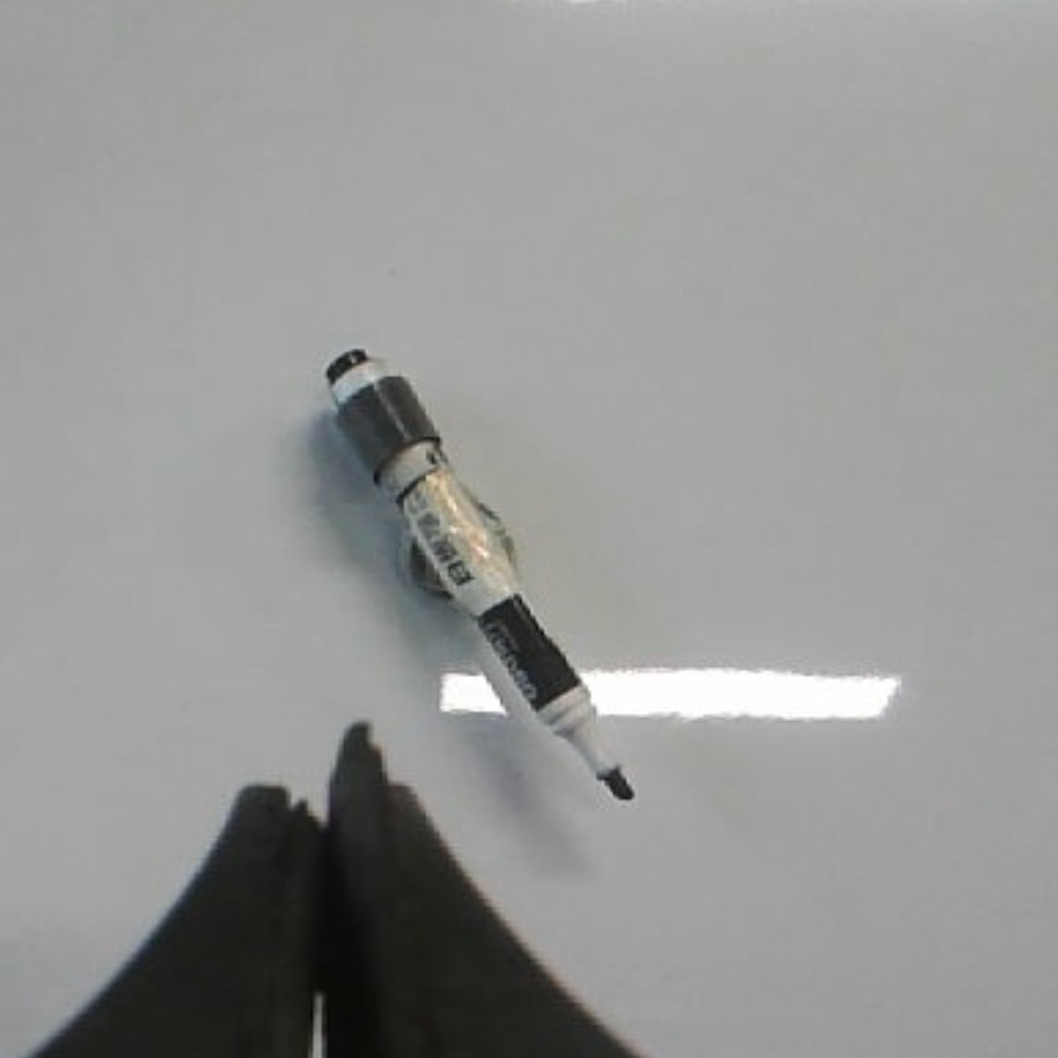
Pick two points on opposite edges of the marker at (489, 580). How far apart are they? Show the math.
Real size ≈ 13.8 cm
Endpoints: (341, 356), (632, 796)
Apparent size = √((632 − 341)² + (796 − 356)²) = 528 px
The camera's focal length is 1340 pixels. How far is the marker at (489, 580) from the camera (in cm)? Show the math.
Depth = focal length × real size / apparent size = 1340 × 13.8 / 528 = 35.0 cm
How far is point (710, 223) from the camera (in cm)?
38.6
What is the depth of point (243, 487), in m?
0.38
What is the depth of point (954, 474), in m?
0.38
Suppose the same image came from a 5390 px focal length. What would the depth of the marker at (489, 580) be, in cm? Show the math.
Depth = focal length × real size / apparent size = 5390 × 13.8 / 528 = 140.9 cm
